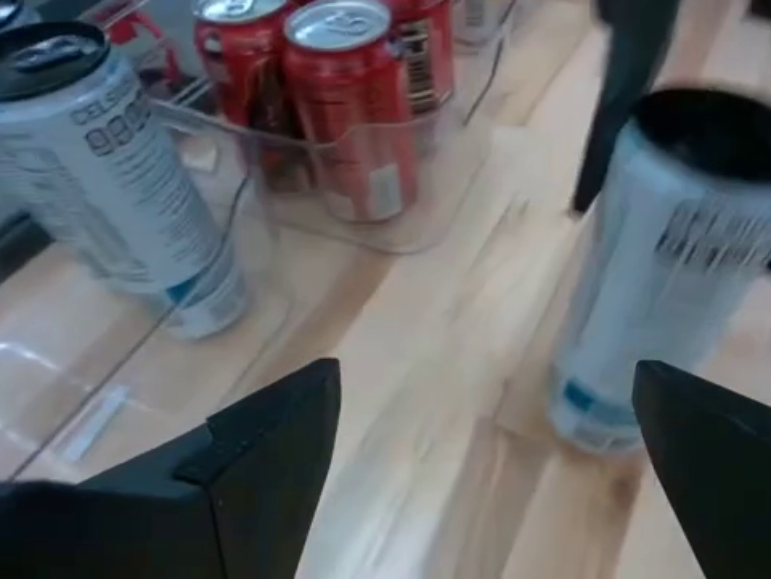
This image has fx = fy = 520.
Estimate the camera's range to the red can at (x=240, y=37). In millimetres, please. 277
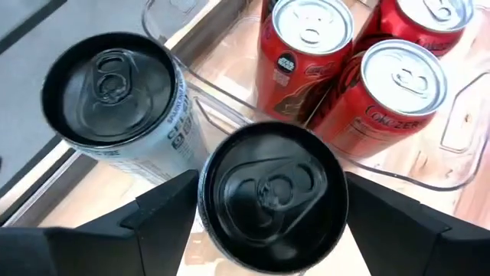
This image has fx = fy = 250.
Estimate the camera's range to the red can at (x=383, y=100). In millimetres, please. 146
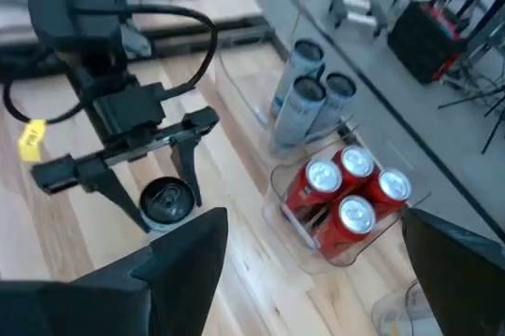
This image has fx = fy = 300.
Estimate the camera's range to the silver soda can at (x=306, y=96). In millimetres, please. 451
